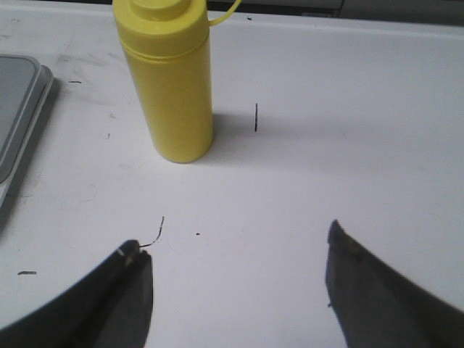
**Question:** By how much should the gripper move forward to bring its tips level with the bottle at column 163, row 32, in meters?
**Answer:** 0.137m

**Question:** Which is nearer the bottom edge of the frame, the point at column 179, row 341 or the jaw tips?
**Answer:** the point at column 179, row 341

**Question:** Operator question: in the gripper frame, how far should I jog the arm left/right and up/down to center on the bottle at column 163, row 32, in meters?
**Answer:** left by 0.045m, up by 0.070m

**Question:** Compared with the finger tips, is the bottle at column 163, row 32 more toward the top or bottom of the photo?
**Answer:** top

